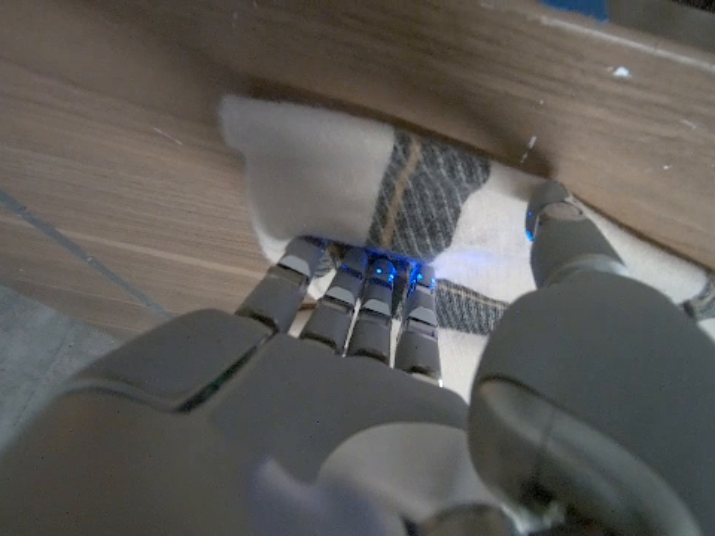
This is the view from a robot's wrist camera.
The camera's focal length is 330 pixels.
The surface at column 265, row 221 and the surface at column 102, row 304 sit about 42 centimetres from each other.
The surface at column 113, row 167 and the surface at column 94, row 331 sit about 59 centimetres from each other.
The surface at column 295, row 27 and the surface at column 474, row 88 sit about 6 centimetres from each other.
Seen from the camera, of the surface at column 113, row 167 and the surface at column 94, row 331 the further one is the surface at column 94, row 331.
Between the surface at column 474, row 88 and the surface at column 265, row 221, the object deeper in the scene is the surface at column 265, row 221.
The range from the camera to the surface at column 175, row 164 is 18 centimetres.
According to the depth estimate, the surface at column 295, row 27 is 11 centimetres from the camera.
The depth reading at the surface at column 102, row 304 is 47 centimetres.
